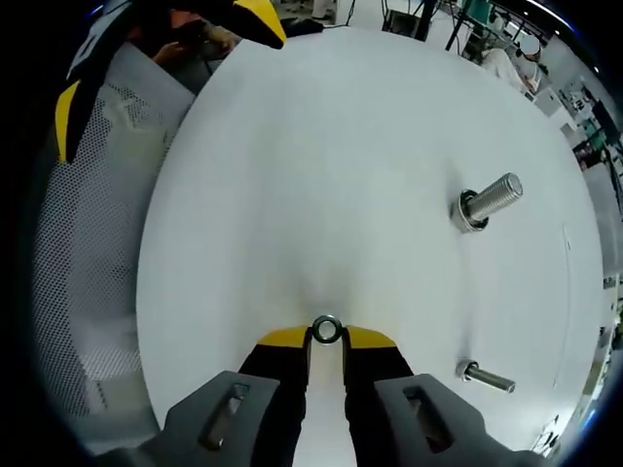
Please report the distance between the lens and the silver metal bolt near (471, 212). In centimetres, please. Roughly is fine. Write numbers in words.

thirteen centimetres

